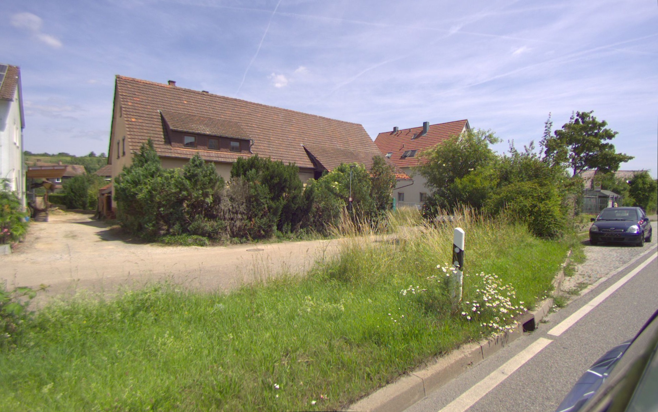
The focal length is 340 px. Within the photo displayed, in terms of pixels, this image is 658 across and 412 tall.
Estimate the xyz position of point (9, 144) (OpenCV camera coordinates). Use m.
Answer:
(-16.35, -2.86, 17.67)

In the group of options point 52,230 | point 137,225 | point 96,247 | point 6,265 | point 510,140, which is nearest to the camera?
point 6,265

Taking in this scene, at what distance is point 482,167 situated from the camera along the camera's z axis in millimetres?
15802

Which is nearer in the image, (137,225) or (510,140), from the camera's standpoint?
(510,140)

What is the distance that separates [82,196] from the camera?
150 feet

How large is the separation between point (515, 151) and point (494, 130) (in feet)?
9.34

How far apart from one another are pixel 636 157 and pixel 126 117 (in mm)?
35426

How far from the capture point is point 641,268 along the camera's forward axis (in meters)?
8.19

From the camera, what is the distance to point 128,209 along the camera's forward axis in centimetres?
1926

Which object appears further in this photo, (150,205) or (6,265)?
(150,205)

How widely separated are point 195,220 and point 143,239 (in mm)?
2687

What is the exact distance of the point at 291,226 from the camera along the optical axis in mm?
18645

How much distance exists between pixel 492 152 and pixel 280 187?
10.6m

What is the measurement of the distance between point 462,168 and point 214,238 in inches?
494

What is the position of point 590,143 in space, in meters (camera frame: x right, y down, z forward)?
(19.90, -4.19, 25.45)

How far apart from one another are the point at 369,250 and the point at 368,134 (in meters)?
33.3

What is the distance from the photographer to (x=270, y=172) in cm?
1709

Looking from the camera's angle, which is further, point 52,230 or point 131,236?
point 52,230

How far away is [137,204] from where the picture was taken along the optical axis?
16831 mm

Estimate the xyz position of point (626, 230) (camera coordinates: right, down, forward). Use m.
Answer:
(11.55, 1.04, 13.04)

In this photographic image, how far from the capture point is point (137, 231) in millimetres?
16683

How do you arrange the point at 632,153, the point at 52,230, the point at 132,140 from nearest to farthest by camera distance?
the point at 52,230, the point at 132,140, the point at 632,153

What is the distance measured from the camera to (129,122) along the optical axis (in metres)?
22.1
